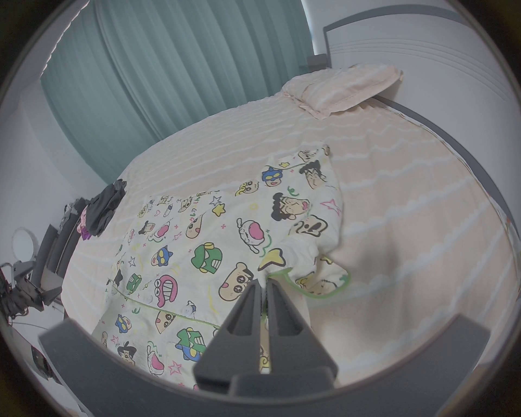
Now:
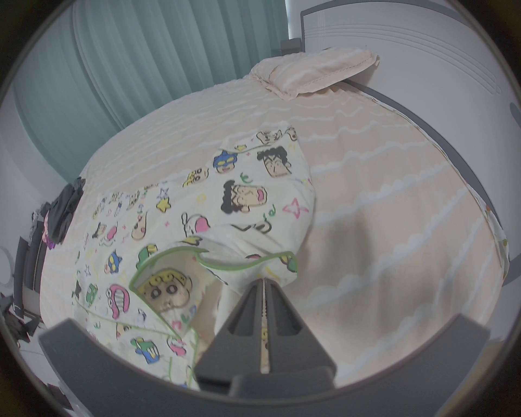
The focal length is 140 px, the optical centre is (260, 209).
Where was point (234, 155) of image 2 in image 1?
[280, 171]
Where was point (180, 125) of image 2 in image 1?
[222, 140]
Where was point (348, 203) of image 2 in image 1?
[378, 215]
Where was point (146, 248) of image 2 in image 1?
[203, 245]
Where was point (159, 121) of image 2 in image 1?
[200, 135]
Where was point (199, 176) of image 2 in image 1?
[249, 187]
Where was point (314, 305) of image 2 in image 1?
[349, 298]
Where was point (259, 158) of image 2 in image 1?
[301, 172]
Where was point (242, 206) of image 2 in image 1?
[289, 214]
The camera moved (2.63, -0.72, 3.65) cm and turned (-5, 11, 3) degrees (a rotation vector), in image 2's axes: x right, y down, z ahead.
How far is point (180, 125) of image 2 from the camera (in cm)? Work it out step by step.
Same point in image 1: (222, 140)
Lens distortion: too large to triangulate
Depth ≈ 39.2 cm
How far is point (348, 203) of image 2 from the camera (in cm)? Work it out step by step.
Same point in image 1: (378, 215)
Lens distortion: too large to triangulate
Depth ≈ 15.8 cm
